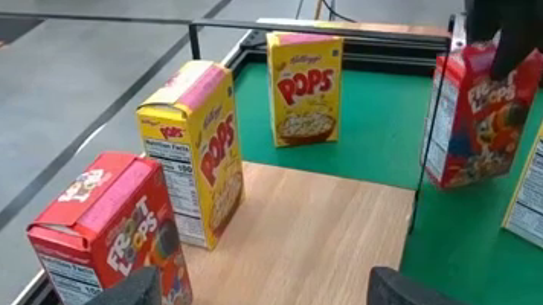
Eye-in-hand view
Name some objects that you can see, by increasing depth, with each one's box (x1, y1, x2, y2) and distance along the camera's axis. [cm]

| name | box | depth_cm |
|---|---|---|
| yellow cereal box | [137, 61, 244, 249] | 32.2 |
| yellow cereal box | [267, 32, 343, 146] | 51.0 |

